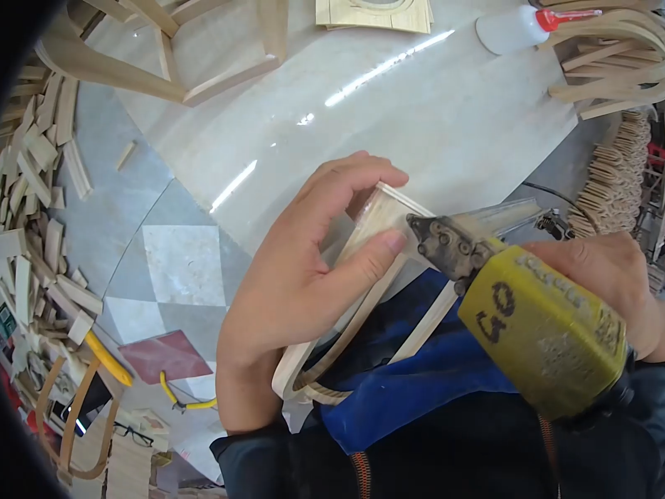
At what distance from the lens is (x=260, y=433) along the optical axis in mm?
250

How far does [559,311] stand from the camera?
66 mm

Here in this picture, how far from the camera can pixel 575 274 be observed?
0.277 ft

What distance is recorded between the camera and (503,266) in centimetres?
9.1

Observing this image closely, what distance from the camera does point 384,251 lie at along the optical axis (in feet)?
0.507

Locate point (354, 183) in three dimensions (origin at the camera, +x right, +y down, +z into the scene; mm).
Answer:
(13, -41, 154)

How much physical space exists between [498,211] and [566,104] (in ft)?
1.301

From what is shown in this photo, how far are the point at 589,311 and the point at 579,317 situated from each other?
0.44 inches

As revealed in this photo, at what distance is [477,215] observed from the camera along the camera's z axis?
0.149m

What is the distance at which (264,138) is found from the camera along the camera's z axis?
237 millimetres

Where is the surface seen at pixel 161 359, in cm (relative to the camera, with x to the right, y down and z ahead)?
(-28.2, 17.2, 31.3)

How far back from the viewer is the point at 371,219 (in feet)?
0.541

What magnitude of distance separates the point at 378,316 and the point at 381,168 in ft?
0.728

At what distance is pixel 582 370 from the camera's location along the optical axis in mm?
51

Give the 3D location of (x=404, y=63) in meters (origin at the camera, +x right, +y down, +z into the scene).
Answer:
(0.071, -0.207, 0.221)
